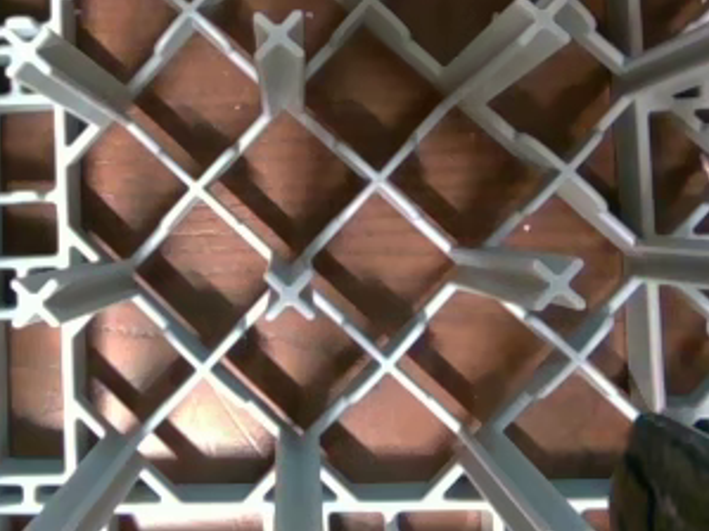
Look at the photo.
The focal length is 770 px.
farther of the point at (475, 110) and the point at (477, 288)	point at (475, 110)
the point at (117, 323) z distance from camera (millimeters)	244
depth to the point at (601, 27) (millimeters)	247
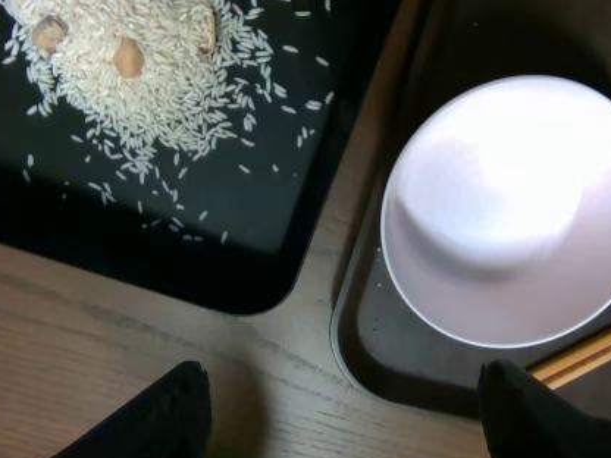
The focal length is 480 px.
the point at (11, 313) z distance from camera (millimeters)	269
depth to the point at (8, 344) (millimeters)	275
